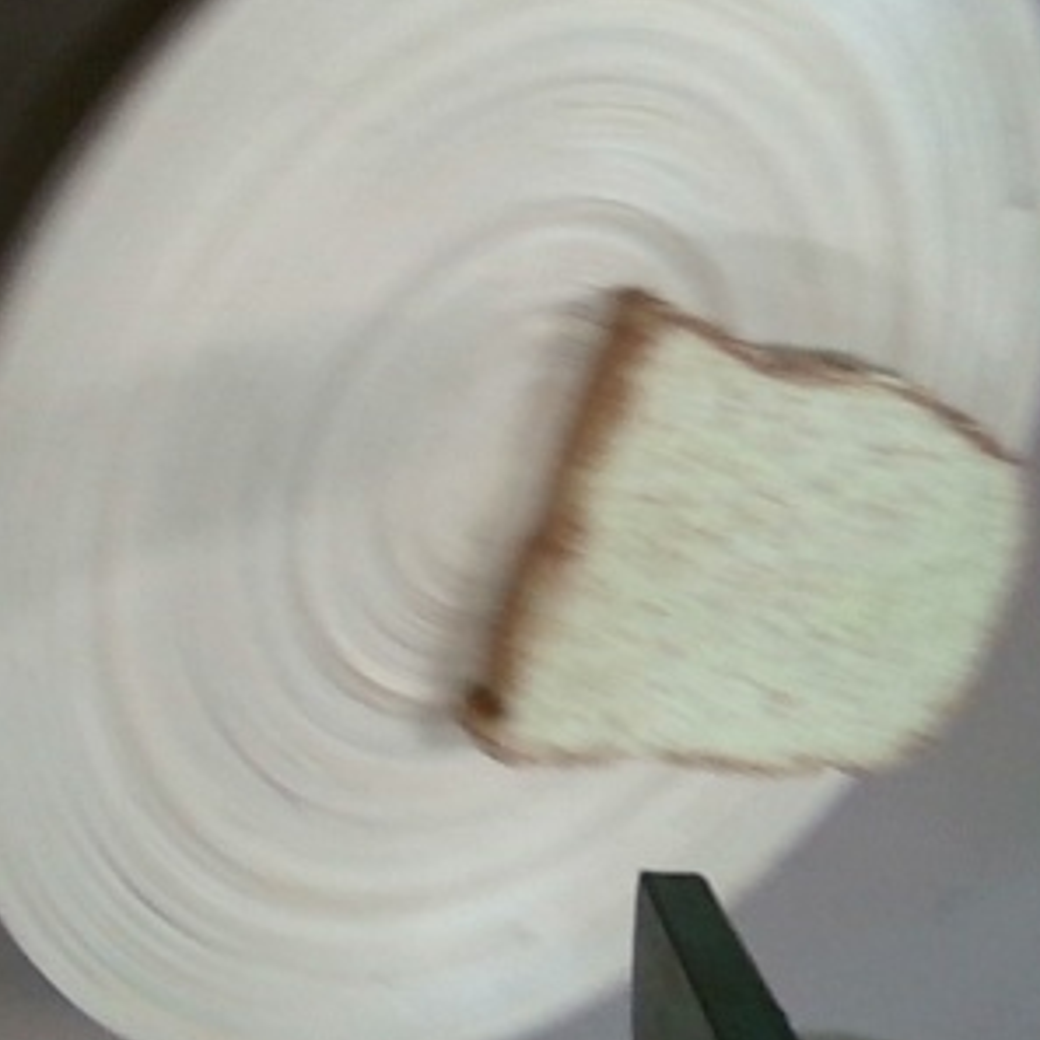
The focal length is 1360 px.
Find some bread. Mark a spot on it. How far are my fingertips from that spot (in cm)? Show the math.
Where the fingertips would meet: pixel (234, 951), depth: about 16.4 cm
Bread: pixel (765, 583), depth: about 34.4 cm
Forward = object depth - fingertip depth = 34.4 - 16.4 = 18.0 cm
Right of the fingertips: about 12.4 cm
Down from the fingertips: about -2.6 cm
Straight-line distance = sqrt(forward^2 + right^2 + down^2) = sqrt(18.0^2 + 12.4^2 + (-2.6)^2) = 22.0 cm
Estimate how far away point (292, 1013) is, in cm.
32.8
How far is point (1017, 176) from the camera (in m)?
0.341
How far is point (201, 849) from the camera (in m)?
0.303
